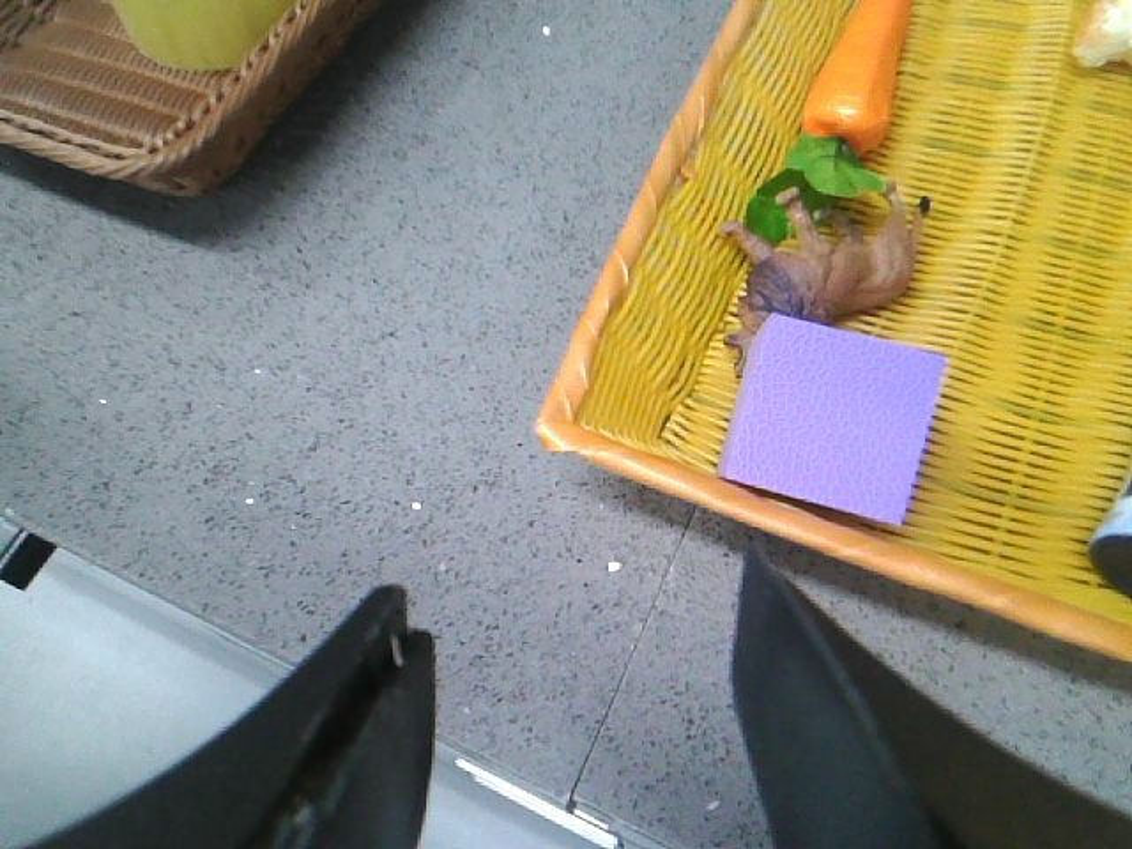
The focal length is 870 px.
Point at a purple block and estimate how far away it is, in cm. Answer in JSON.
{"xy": [833, 420], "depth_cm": 29.6}
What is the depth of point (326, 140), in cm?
48.1
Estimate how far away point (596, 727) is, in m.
0.323
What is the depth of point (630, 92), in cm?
48.5
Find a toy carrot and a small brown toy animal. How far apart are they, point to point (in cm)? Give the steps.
Toy carrot: pixel (858, 71), depth ~ 41.4 cm
Small brown toy animal: pixel (833, 276), depth ~ 36.5 cm
Difference across the image ~ 10.7 cm
Depth difference = 41.4 - 36.5 = 4.9 cm
Straight-line distance = sqrt(difference across the image**2 + depth difference**2) = sqrt(10.7**2 + 4.9**2) = 11.8 cm
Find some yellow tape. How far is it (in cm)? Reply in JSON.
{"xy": [195, 27], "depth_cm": 46.7}
